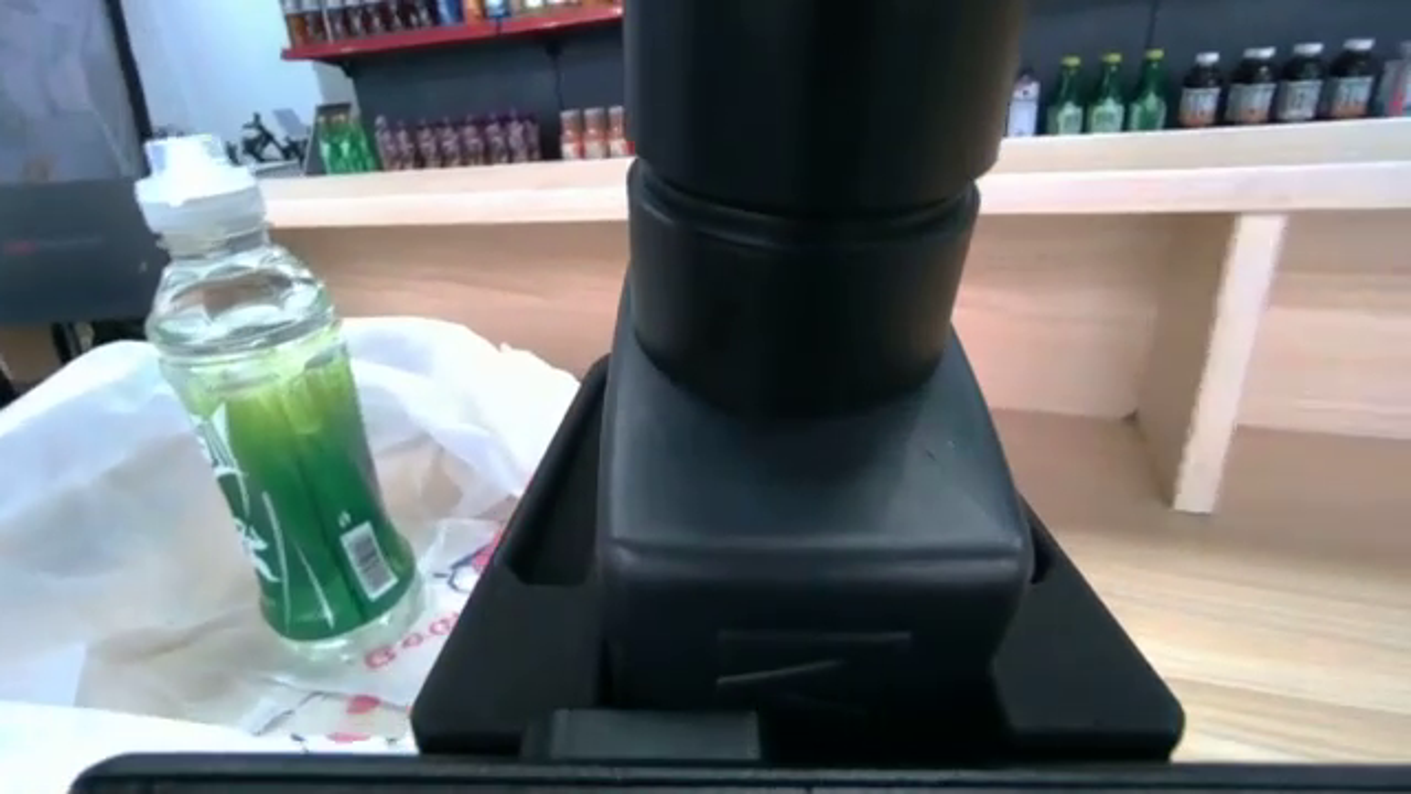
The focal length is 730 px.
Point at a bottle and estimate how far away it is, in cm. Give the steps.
Pixel: (276, 477)
Edge pixels: (174, 162), (375, 645)
Apparent size = sqrt((375 - 174)^2 + (645 - 162)^2) = 523 px
Physical size: about 21.2 cm
Distance = focal length * physical size / apparent size = 730 * 21.2 / 523 = 29.6 cm
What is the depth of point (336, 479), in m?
0.304
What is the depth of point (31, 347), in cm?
64.8
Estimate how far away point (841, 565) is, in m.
0.061
